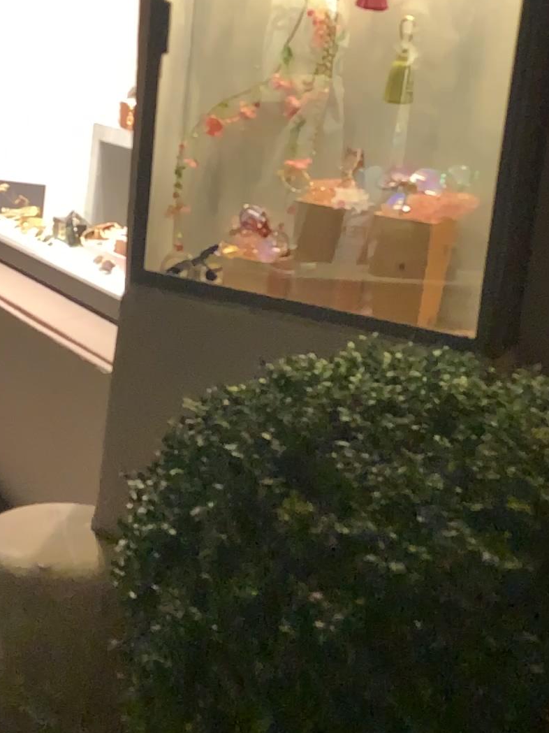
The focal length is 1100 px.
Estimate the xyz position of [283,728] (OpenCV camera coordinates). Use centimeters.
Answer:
(1, 38, 121)

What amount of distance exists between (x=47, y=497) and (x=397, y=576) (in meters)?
1.94

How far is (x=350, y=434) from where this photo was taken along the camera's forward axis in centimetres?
138

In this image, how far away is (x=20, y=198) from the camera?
13.7ft

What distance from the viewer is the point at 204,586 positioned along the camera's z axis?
51.4 inches

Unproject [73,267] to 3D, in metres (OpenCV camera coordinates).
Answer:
(-0.62, -0.31, 3.42)

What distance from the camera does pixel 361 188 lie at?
6.68ft

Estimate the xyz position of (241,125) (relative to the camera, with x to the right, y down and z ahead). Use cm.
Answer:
(-7, -47, 214)

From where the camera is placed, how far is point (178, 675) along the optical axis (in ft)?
4.30

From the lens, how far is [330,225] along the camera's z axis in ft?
6.75

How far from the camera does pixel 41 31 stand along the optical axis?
13.2 ft

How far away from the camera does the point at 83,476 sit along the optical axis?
9.47ft

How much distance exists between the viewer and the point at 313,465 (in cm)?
134
